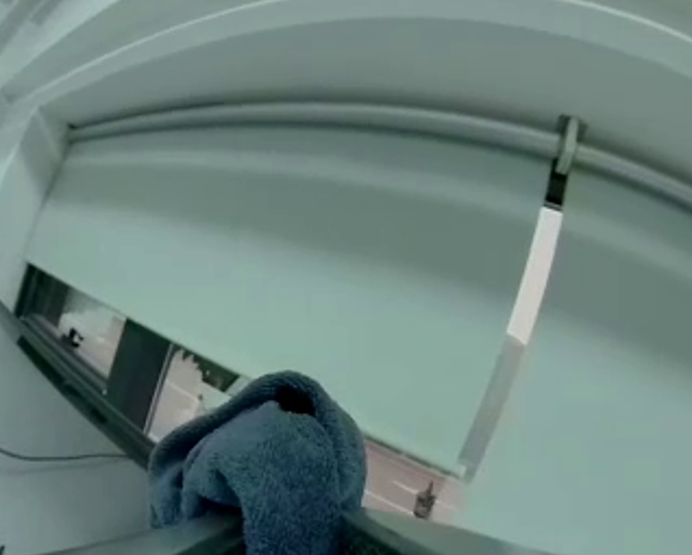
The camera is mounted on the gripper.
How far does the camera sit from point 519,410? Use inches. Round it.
18 inches
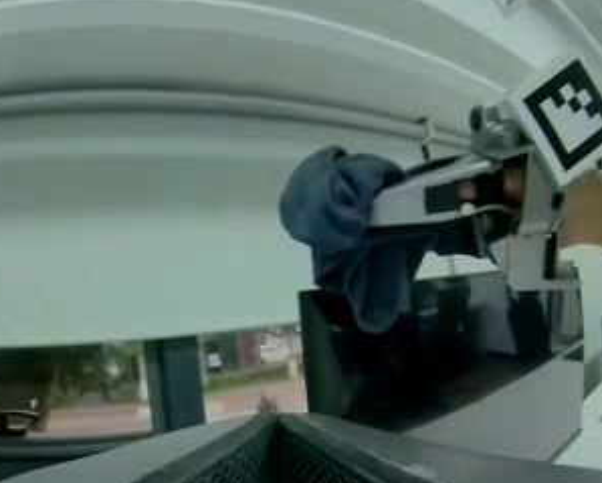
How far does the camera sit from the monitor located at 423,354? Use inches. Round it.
12 inches
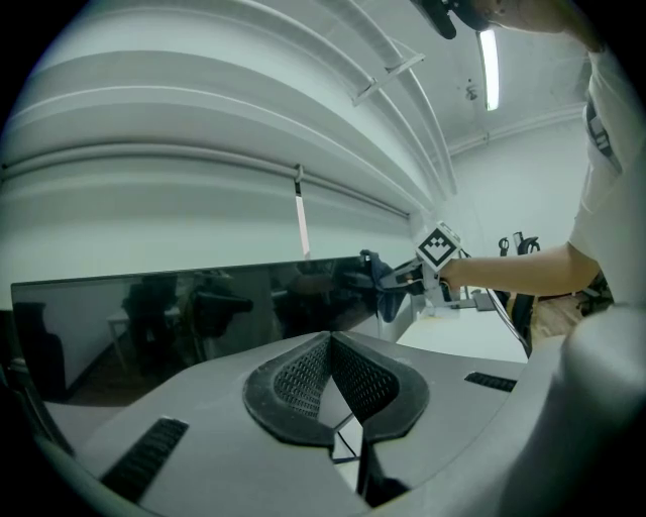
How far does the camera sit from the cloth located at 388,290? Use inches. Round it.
13 inches
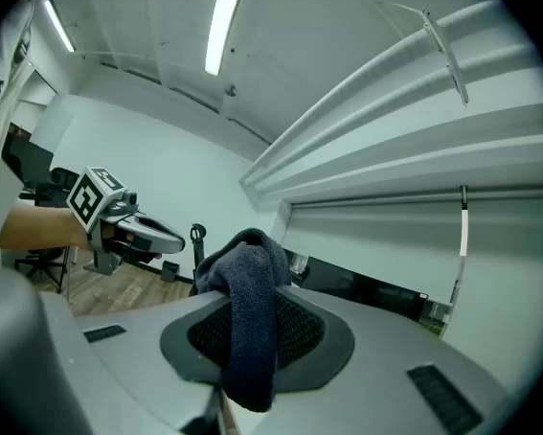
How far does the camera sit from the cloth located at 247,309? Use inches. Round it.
3 inches
